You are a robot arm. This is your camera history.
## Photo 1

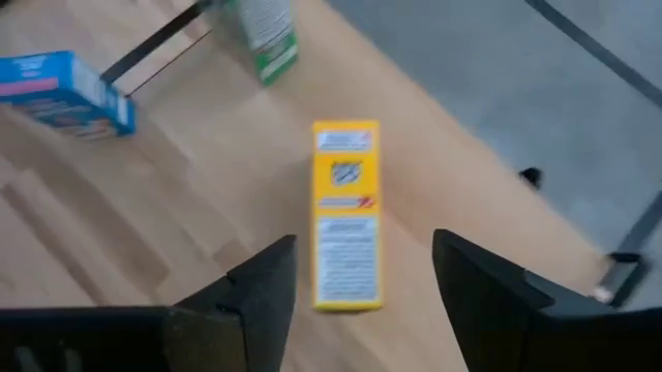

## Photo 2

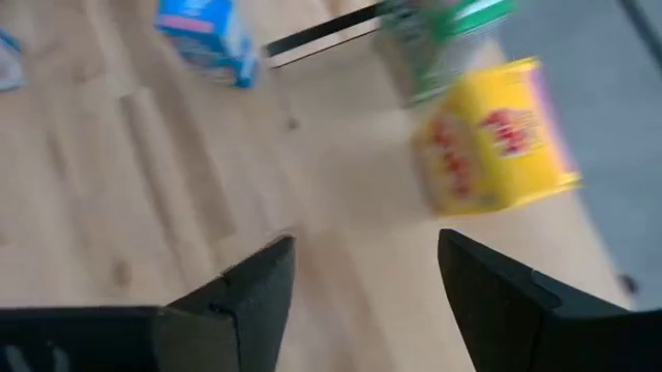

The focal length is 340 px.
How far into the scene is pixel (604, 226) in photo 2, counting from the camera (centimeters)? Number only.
120.7

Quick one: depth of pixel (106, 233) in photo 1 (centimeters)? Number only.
41.2

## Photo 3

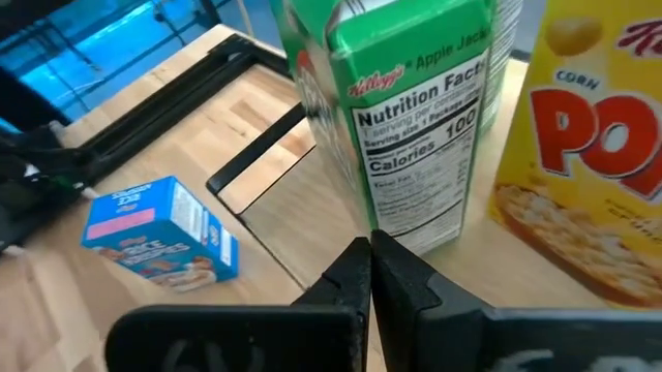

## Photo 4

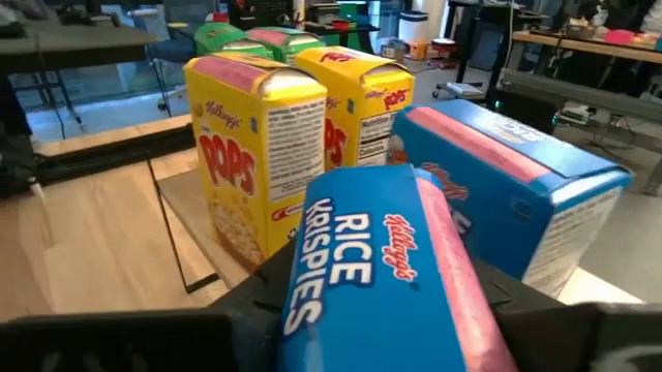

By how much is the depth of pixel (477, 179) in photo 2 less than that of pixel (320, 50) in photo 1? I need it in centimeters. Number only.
12.8

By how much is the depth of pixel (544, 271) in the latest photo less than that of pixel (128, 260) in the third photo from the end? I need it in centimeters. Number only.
31.0

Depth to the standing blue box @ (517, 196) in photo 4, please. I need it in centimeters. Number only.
9.3

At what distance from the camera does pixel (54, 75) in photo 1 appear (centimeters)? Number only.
32.3

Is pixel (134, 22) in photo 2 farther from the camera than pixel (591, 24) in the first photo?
No

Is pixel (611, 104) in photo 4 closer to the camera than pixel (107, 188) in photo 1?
No

